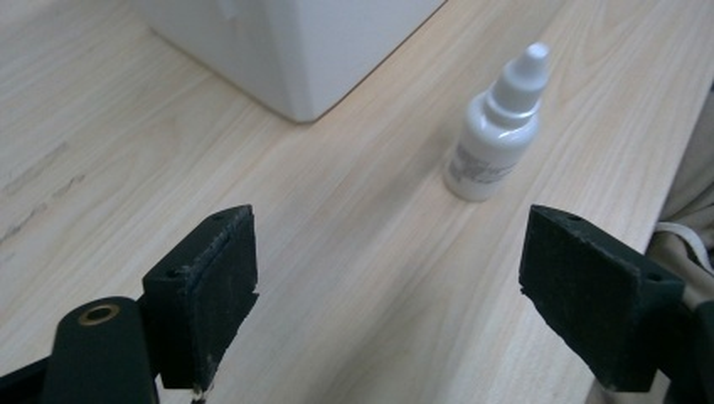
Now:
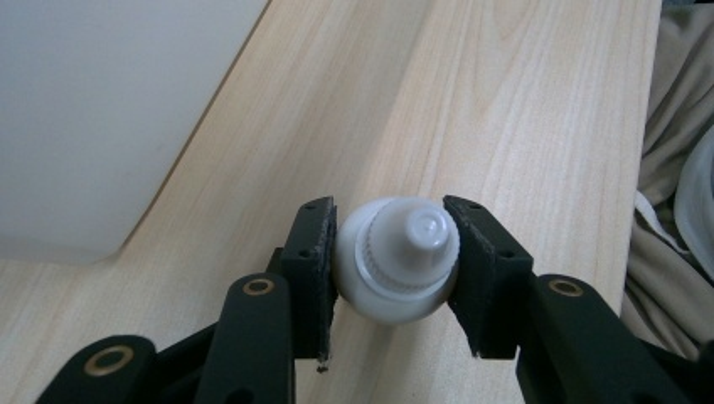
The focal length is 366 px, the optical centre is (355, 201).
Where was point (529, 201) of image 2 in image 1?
[587, 162]
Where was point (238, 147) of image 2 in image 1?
[395, 87]
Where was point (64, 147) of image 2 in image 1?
[340, 32]
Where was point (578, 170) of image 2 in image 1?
[629, 153]
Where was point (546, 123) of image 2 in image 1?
[610, 120]
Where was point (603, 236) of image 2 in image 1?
[641, 197]
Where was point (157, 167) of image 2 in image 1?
[354, 77]
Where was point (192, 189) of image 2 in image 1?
[362, 102]
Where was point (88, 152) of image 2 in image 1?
[344, 42]
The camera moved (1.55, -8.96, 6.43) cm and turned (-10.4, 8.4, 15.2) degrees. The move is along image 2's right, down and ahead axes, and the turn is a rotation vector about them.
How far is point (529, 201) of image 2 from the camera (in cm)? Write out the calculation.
Match in image 1: (587, 162)
Lens distortion: small
Without the rotation = (587, 162) rotated by (10.4, -8.4, -15.2) degrees = (501, 47)
Shift in y = 47 − 201 = -154 px
Pixels from centre = 47 − 201 = -154 px
Depth = (focal length × move down − pixels from centre × move ahead) ÷ shift = (366 × (-8.96) − (-154) × 6.43) ÷ (-154) = (-3279.36 − (-990.22)) ÷ (-154) = -2289.14 ÷ (-154) = 14.9 cm
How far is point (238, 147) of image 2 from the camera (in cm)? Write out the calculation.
Match in image 1: (395, 87)
Lens distortion: small
Without the rotation = (395, 87) rotated by (10.4, -8.4, -15.2) degrees = (300, 9)
Shift in y = 9 − 147 = -138 px
Pixels from centre = 9 − 201 = -192 px
Depth = (focal length × move down − pixels from centre × move ahead) ÷ shift = (366 × (-8.96) − (-192) × 6.43) ÷ (-138) = (-3279.36 − (-1234.56)) ÷ (-138) = -2044.8 ÷ (-138) = 14.8 cm
